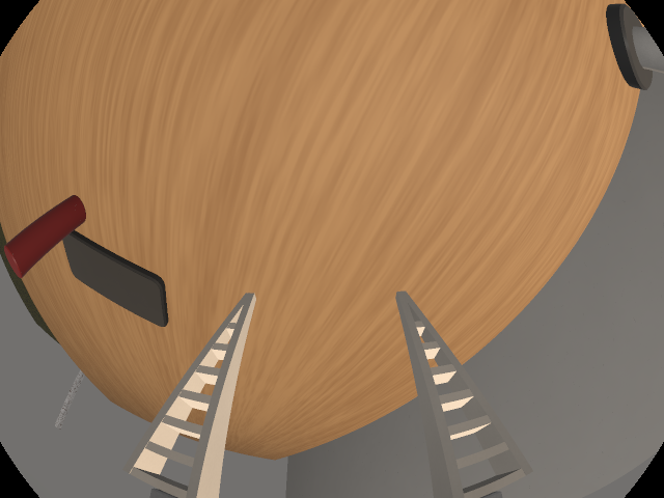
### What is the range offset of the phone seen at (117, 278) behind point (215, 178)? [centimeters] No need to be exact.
Approx. 3 centimetres

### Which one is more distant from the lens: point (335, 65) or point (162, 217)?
Point (162, 217)

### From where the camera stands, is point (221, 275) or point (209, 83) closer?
Point (209, 83)

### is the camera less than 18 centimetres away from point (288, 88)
Yes

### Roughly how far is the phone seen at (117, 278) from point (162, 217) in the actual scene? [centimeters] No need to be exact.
Approx. 10 centimetres

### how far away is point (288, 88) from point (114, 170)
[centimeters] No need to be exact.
Approx. 13 centimetres

